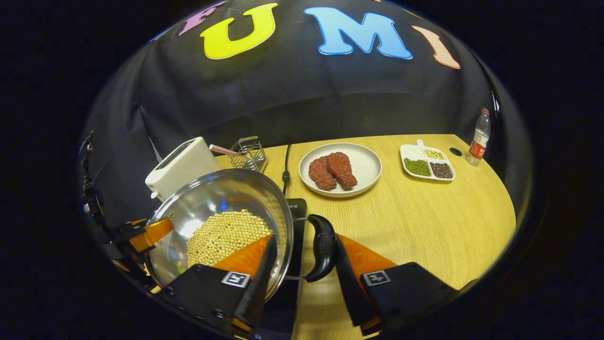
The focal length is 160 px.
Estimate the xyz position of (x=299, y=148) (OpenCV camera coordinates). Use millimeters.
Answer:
(-13, -99, 529)

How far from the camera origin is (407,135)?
482mm

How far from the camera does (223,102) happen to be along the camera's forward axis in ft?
1.557

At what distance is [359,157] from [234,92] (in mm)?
513

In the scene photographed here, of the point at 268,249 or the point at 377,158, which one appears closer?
the point at 268,249

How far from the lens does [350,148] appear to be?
0.440 m

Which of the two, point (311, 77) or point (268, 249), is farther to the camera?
point (311, 77)

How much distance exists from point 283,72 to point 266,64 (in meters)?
0.073

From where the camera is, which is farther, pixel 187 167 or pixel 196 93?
pixel 196 93

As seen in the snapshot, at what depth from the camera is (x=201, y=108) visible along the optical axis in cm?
48.3

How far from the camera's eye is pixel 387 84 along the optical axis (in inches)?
15.13

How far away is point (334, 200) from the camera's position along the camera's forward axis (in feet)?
1.071

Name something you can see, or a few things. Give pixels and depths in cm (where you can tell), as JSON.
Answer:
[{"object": "dark cooktop", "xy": [296, 208]}, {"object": "wooden table", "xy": [424, 222], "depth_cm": 21.3}]

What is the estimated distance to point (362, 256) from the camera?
0.308 feet

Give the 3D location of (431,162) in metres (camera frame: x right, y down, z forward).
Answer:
(0.364, -0.035, 0.317)

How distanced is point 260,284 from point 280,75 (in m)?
0.568

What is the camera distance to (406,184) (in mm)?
305

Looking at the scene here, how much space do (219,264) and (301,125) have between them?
0.535 metres
